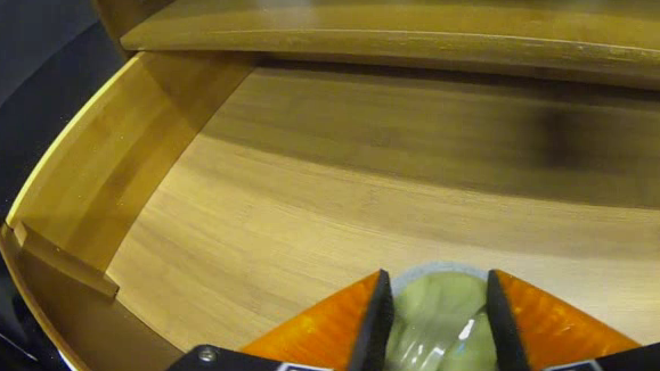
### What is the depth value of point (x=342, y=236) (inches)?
Point (x=342, y=236) sits about 8.7 inches away.

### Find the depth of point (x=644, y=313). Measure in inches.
Around 5.0 inches.

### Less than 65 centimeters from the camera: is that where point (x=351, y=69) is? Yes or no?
yes

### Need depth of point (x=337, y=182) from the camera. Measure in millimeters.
The depth is 246 millimeters.

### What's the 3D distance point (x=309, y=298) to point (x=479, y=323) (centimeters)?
Close to 10.5 centimeters.

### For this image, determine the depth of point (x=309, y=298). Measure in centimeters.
Maybe 20.3 centimeters.

